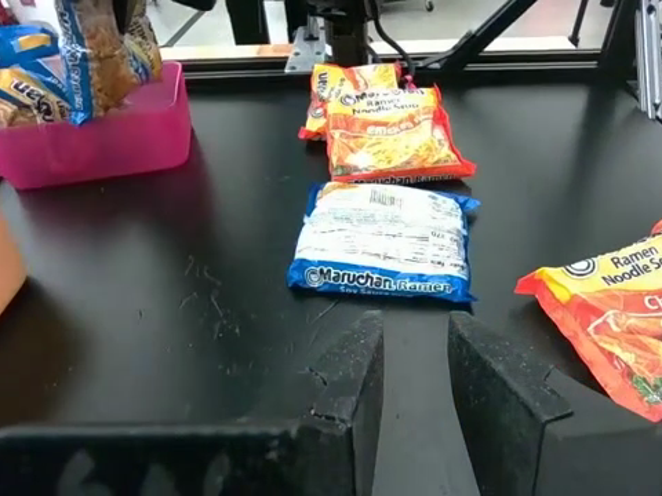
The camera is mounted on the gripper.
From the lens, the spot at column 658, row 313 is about 246 mm away.
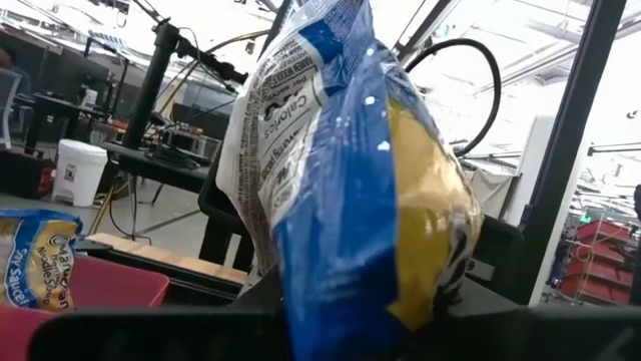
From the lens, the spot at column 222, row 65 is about 1073 mm away.
